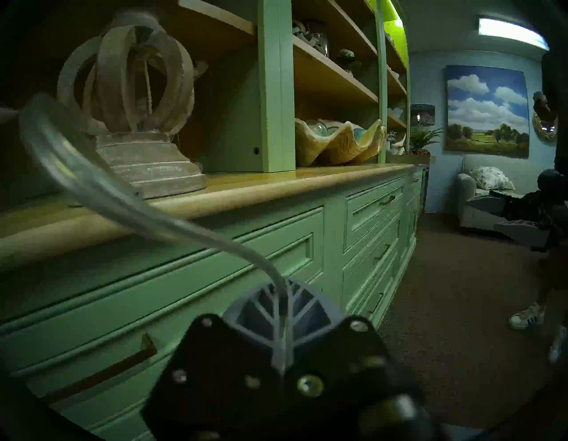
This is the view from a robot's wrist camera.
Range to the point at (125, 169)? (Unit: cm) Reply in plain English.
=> The depth is 15.7 cm.
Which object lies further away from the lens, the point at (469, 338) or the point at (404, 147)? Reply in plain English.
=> My answer is the point at (404, 147).
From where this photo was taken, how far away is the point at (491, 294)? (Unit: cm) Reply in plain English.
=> Somewhere near 113.7 cm.
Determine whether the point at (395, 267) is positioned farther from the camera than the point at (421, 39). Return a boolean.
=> False
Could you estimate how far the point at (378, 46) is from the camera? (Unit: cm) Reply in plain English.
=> I'd estimate 99.9 cm.
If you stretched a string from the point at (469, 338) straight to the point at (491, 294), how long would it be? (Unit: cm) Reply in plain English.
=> 52.1 cm or so.
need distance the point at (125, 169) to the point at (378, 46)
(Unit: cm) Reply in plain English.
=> Approximately 138.5 cm.
